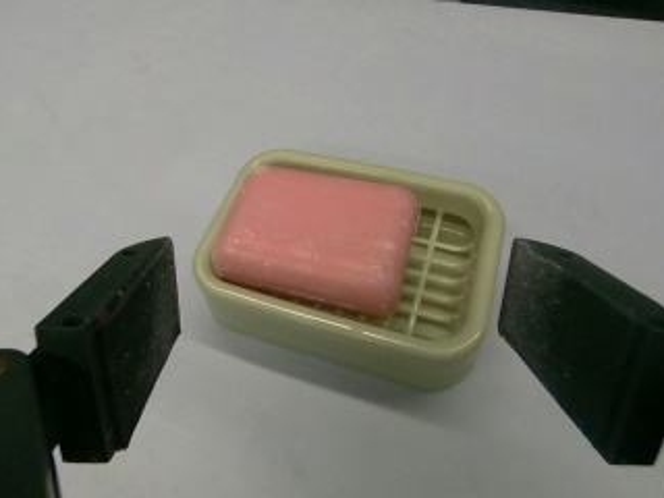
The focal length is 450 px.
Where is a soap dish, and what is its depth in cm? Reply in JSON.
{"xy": [413, 347], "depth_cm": 16.3}
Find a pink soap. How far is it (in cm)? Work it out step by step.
Position in the image: (316, 233)
Opposite edges: (227, 216), (407, 256)
Size in pixels = √((407 − 227)² + (256 − 216)²) = 184 px
Physical size ≈ 7.4 cm
Depth = focal length × physical size ÷ size in pixels = 450 × 7.4 ÷ 184 = 18.1 cm
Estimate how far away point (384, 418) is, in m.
0.181
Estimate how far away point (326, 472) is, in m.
0.173
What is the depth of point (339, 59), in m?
0.305
